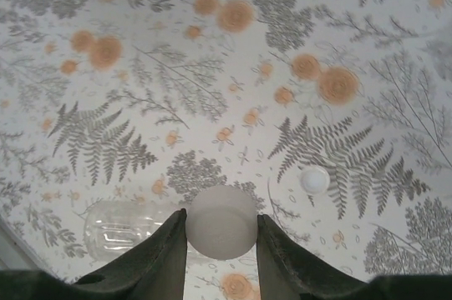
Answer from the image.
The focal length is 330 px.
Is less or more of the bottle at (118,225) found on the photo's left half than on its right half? more
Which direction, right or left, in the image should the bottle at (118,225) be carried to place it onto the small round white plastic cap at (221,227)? right
